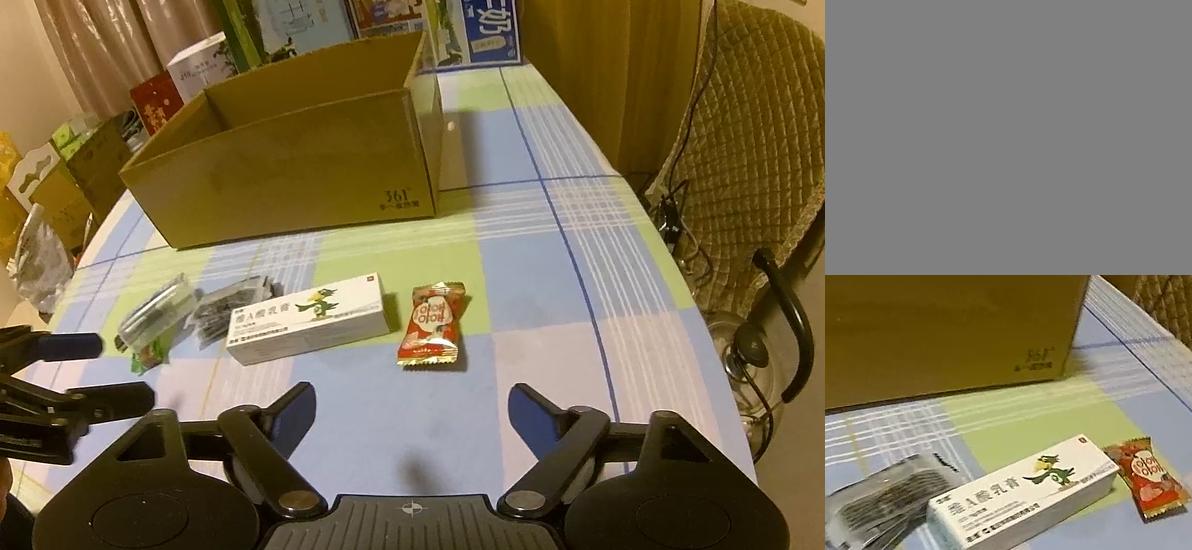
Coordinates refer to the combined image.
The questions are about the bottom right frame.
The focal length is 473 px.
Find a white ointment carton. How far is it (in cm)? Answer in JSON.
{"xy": [1020, 501], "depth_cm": 27.0}
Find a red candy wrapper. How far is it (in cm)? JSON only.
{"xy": [1146, 476], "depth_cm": 30.8}
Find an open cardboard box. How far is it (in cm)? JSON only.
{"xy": [853, 315], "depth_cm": 28.4}
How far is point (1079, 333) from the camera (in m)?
0.455
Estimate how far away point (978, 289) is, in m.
0.298
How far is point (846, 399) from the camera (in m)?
0.336
